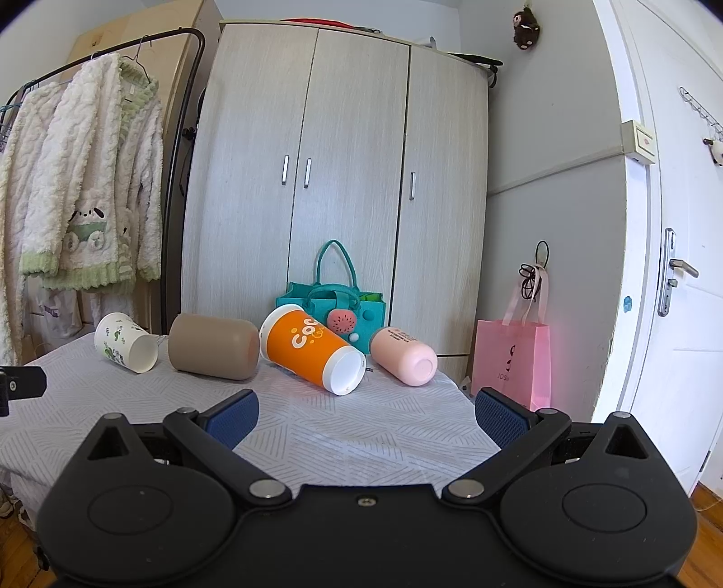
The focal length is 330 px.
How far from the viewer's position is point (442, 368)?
127.2 centimetres

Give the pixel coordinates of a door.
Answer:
[679,275]

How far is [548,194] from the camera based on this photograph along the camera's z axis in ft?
2.845

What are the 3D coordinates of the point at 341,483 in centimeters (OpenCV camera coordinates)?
(-1.7, 12.7, 23.2)

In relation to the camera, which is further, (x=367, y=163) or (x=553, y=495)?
(x=367, y=163)

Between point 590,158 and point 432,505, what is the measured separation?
956mm

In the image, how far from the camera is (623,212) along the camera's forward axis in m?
0.576

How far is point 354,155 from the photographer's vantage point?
1.044m

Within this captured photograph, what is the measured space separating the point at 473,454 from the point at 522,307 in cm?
76.4

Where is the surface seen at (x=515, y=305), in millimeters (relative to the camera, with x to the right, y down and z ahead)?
(463, -33, 958)

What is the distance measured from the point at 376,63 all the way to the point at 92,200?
104.8 centimetres

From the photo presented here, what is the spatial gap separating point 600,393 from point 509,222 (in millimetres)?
695

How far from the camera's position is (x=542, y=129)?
857 millimetres

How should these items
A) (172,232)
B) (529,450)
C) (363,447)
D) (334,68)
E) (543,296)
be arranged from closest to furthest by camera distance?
(529,450) < (363,447) < (543,296) < (334,68) < (172,232)

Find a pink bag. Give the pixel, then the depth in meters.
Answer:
[513, 362], 0.899 meters

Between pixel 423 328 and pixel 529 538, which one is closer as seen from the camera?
pixel 529 538

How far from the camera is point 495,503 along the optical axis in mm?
53

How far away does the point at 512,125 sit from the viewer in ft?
3.394

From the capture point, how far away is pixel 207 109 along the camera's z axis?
0.883m
